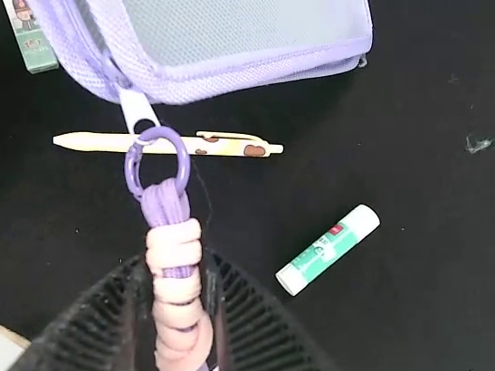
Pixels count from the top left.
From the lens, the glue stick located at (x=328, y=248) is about 30.0 centimeters away.
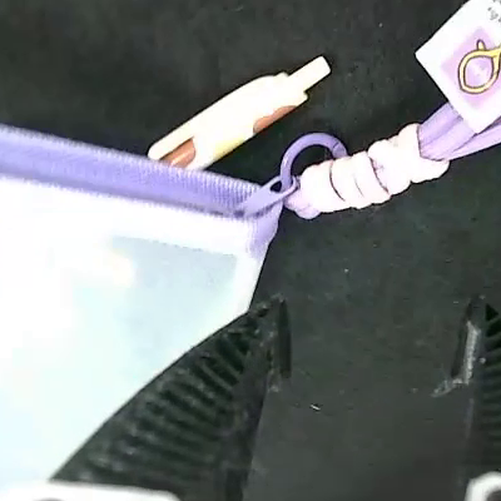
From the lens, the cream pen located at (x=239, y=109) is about 17.3 centimeters away.
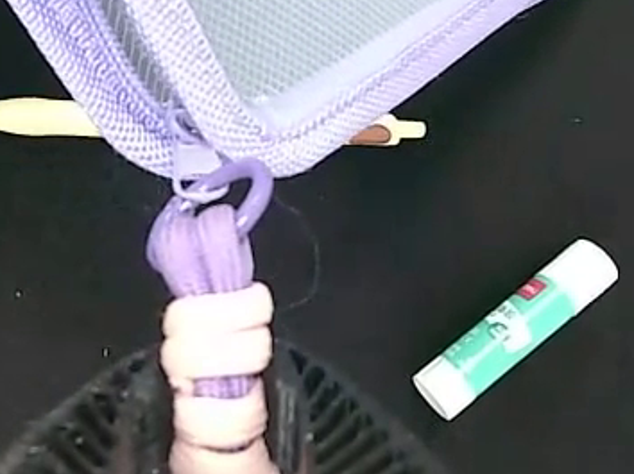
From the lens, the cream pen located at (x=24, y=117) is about 24.7 centimeters away.
